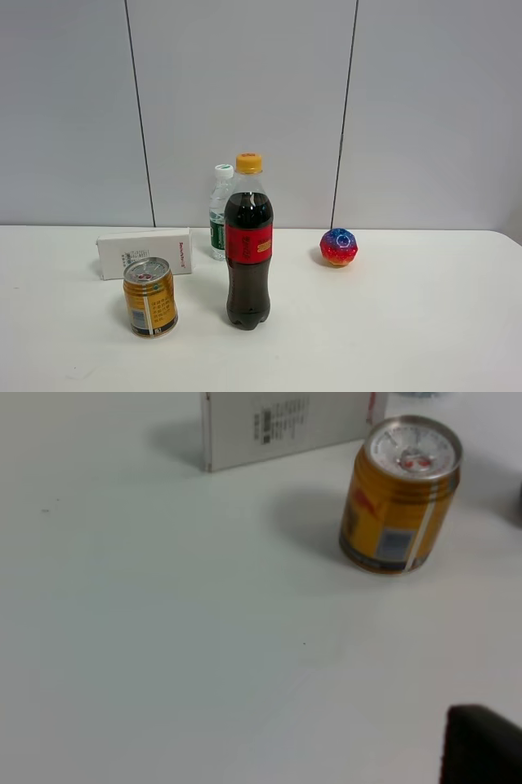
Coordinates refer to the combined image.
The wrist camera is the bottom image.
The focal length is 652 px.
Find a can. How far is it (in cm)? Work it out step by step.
Location: (400, 497)
Edges: (368, 569), (428, 417)
Size in the image = √((428 − 368)² + (569 − 417)²) = 163 px
Physical size ≈ 10.2 cm
Depth = focal length × physical size / size in the image = 652 × 10.2 / 163 = 40.8 cm
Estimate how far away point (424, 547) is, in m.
0.42
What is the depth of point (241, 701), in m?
0.39
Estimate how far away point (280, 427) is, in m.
0.50
